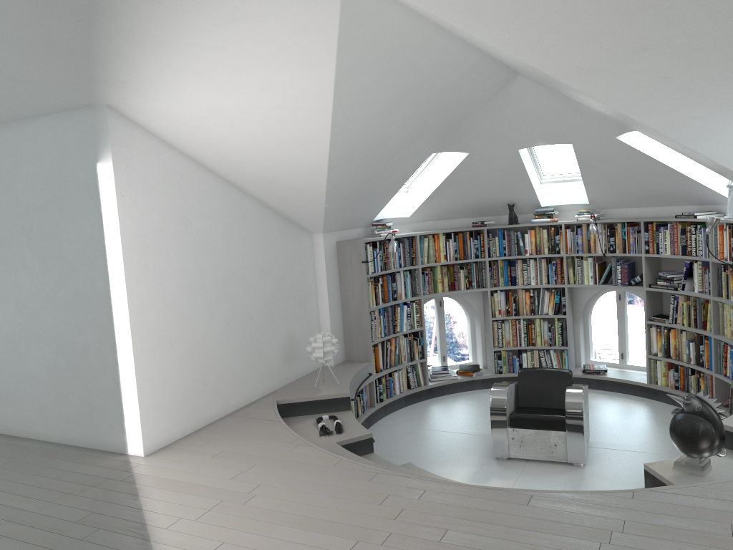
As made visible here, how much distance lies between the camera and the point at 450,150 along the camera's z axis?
676 cm

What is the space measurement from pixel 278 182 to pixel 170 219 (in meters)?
1.02

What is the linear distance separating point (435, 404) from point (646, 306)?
2658 millimetres

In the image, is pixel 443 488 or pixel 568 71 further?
pixel 443 488

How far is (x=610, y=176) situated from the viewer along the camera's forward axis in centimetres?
704

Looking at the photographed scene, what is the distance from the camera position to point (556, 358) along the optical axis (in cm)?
792

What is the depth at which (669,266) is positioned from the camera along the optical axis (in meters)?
7.18

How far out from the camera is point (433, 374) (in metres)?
8.04

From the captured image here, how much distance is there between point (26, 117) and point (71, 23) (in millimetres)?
1618

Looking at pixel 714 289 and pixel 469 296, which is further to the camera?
pixel 469 296

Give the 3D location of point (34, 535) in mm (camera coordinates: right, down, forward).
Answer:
(-1926, 1617, 3675)

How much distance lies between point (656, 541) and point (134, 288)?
372cm

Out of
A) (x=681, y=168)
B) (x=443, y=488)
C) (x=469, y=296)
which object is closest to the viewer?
(x=443, y=488)

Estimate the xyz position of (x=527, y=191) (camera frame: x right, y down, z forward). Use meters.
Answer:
(1.96, -0.78, 7.70)

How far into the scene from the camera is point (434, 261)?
7.82 m

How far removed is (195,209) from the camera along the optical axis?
5.32m

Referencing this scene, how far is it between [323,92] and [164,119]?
1378 millimetres

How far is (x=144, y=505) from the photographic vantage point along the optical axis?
3.94m

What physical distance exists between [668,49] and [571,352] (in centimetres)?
525

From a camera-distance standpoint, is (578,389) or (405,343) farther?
(405,343)

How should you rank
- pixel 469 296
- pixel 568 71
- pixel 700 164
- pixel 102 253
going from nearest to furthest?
pixel 568 71 < pixel 102 253 < pixel 700 164 < pixel 469 296

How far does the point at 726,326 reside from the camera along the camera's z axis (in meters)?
6.18

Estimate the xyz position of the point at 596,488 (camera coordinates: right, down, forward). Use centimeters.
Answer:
(189, 190, 520)
